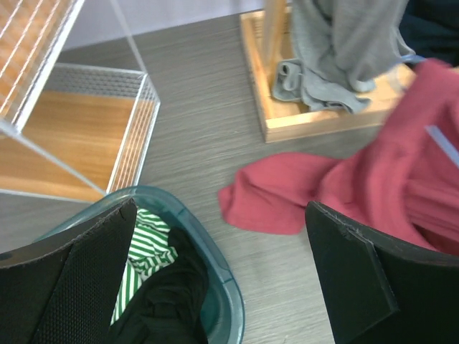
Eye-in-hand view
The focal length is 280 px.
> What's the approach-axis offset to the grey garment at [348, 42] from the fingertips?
Still 273 millimeters.
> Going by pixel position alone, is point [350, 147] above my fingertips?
Yes.
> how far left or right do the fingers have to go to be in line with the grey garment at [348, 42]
Roughly 156 millimeters right.
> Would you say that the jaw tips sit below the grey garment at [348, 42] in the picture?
Yes.
